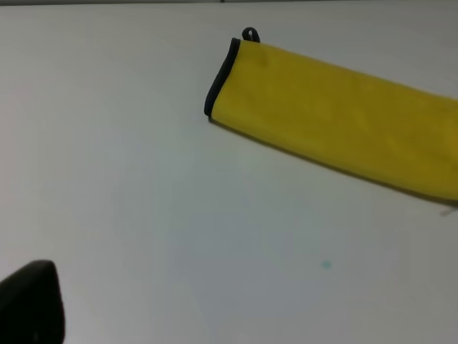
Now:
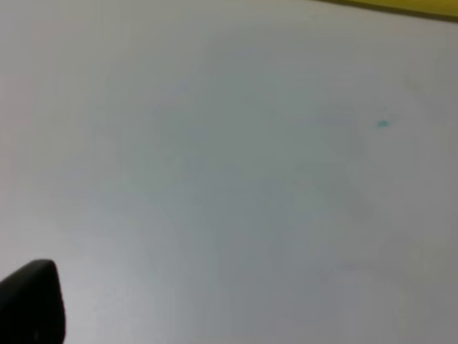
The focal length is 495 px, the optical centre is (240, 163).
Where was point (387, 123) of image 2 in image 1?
[341, 279]
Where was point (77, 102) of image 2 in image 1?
[76, 214]
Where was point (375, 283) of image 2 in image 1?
out of view
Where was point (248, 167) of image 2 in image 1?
[219, 299]
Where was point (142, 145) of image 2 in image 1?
[128, 264]
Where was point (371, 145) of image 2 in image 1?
[326, 296]
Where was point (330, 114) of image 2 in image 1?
[294, 262]
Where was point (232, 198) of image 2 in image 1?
[200, 328]
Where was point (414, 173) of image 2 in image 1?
[358, 329]
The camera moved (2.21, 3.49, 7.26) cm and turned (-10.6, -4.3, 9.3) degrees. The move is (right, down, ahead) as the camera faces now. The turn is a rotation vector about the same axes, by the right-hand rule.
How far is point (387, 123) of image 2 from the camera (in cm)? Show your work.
Match in image 1: (341, 279)
Lens distortion: small
Corrected for the turn = (341, 279) rotated by (10.6, 4.3, -9.3) degrees = (388, 166)
Shift in y = 166 - 123 = 43 px
Pixels from centre = 166 - 163 = 3 px
Depth = (focal length * move down - pixels from centre * move ahead) / shift = (495 * 3.49 - 3 * 7.26) / 43 = (1727.55 - 21.78) / 43 = 1705.77 / 43 = 39.7 cm
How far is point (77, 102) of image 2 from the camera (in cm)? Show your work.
Match in image 1: (76, 214)
Lens distortion: small
Corrected for the turn = (76, 214) rotated by (10.6, 4.3, -9.3) degrees = (120, 145)
Shift in x = 120 - 77 = 43 px
Pixels from centre = 120 - 240 = -120 px
Depth = (focal length * move right - pixels from centre * move ahead) / shift = (495 * 2.21 - (-120) * 7.26) / 43 = (1093.95 - (-871.2)) / 43 = 1965.15 / 43 = 45.7 cm
